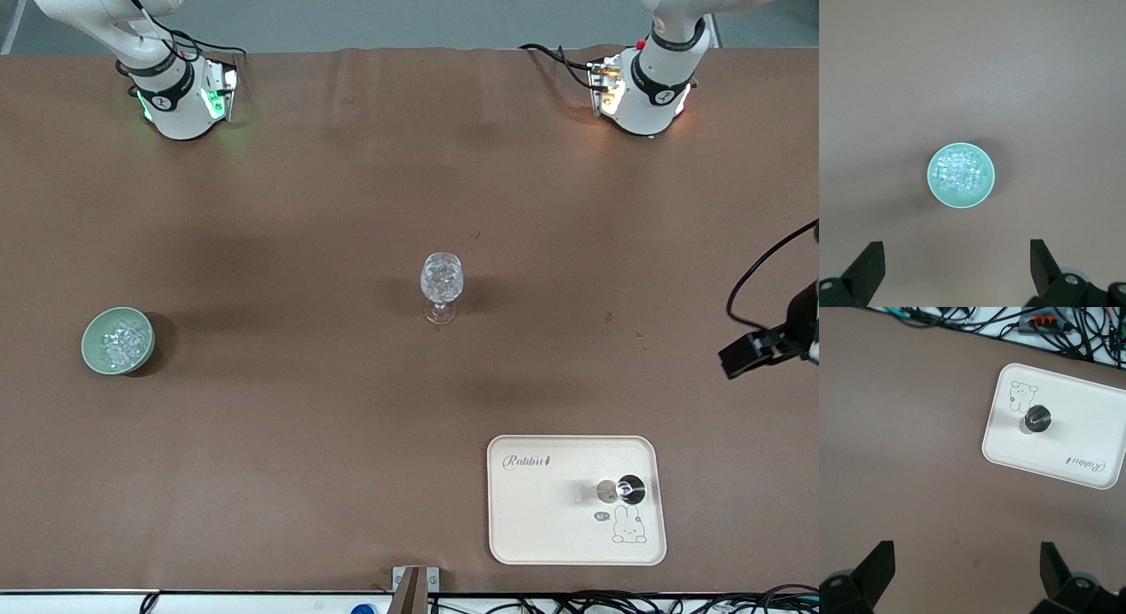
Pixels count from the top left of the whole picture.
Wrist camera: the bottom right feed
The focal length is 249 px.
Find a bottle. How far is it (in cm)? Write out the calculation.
Location: (1037, 417)
Edges: (1037, 405), (1037, 432)
Apparent size = 432 - 405 = 27 px
True size ~ 4.9 cm
Distance from the camera = focal length * true size / apparent size = 249 * 4.9 / 27 = 45.2 cm
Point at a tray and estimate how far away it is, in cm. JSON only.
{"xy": [1083, 422], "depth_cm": 54.4}
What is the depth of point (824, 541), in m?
0.572
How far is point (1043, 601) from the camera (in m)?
0.087
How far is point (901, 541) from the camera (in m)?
0.570
